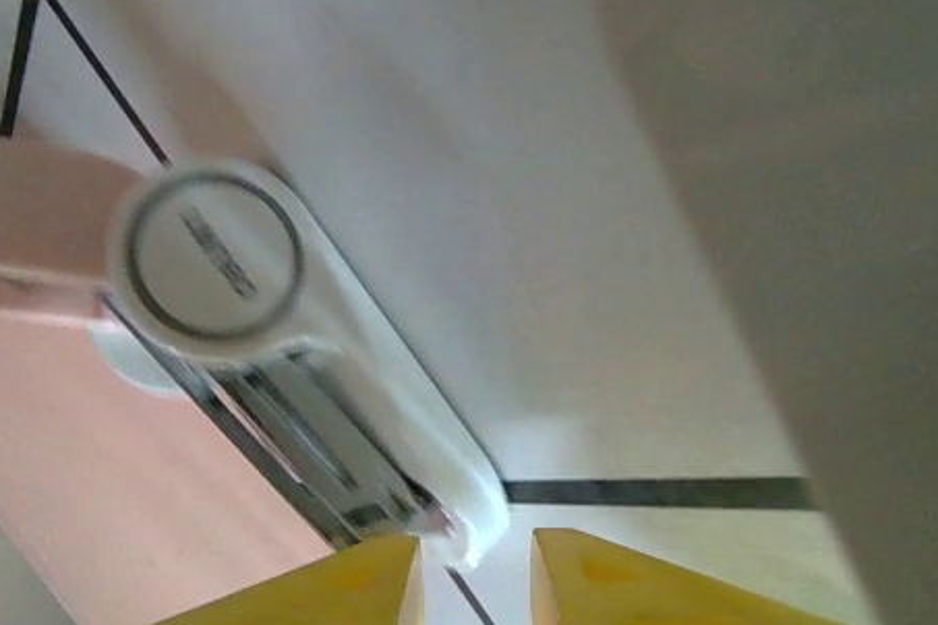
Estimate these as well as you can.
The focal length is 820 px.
Question: How close are the fingertips to the white-and-pink plastic stapler seen at <313, 367>, distance-wise, in centimeters? Digits only.
Answer: 3.3

